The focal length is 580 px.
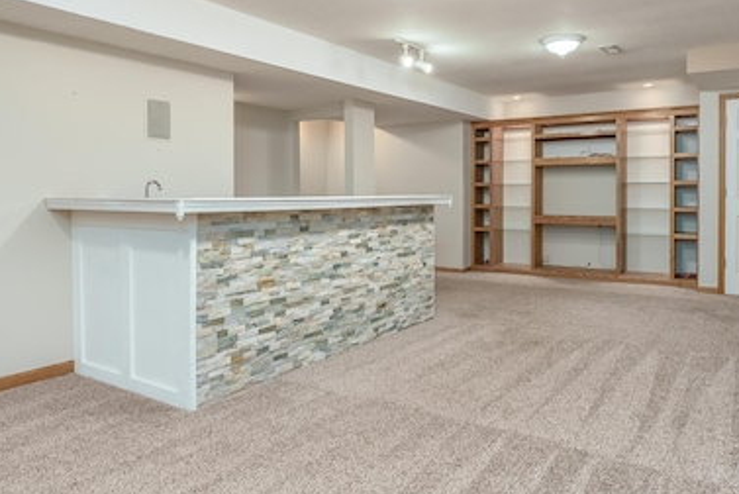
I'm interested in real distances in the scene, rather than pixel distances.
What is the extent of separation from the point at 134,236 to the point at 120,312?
459 millimetres

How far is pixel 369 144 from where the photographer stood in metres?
6.50

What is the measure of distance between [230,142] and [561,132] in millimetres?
4524

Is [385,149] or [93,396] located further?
[385,149]

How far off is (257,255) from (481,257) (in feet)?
17.3

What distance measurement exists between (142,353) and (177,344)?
33 centimetres

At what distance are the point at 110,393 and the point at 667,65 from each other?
5.55 metres

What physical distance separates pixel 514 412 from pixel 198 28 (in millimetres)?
2981

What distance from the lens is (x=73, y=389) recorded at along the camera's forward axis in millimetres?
3322

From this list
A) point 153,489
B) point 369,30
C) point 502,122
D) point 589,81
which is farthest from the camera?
point 502,122

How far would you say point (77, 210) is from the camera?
344cm

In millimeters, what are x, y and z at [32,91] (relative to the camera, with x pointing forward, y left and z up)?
(3352, 1965, 916)

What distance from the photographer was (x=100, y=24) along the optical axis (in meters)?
3.23

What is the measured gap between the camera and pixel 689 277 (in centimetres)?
668

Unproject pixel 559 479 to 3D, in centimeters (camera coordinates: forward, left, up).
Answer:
(225, -71, -86)

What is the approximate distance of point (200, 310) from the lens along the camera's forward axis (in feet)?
9.69

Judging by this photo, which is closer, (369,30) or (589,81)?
(369,30)

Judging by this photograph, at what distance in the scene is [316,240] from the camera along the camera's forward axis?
3641 mm

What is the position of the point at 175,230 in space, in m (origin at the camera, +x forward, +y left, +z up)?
(2.93, 0.97, 0.09)

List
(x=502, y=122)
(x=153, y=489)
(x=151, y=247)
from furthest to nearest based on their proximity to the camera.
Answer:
(x=502, y=122), (x=151, y=247), (x=153, y=489)

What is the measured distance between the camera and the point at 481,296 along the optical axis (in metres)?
5.93

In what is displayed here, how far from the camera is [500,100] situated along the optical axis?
7866 millimetres

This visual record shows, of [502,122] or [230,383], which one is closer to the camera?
[230,383]
